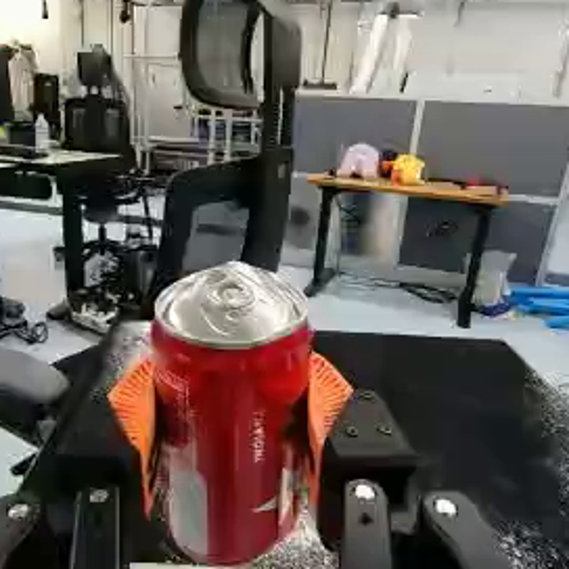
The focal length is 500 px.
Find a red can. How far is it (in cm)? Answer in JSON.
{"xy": [233, 333], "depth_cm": 15.5}
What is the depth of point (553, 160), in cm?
275.4
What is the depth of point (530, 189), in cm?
284.1
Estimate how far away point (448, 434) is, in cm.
42.0
